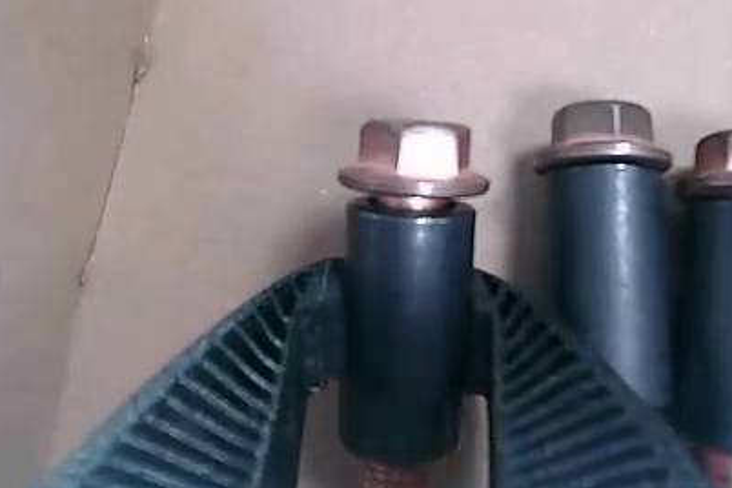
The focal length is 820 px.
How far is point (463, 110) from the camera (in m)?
0.146
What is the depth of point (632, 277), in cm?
11.9
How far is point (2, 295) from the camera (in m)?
0.134
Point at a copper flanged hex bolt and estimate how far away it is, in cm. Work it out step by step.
Pixel: (410, 164)
Edge pixels: (414, 121), (414, 208)
Size in the image = 208 − 121 = 87 px
Physical size ≈ 1.3 cm
Depth = focal length × physical size / size in the image = 820 × 1.3 / 87 = 12.3 cm
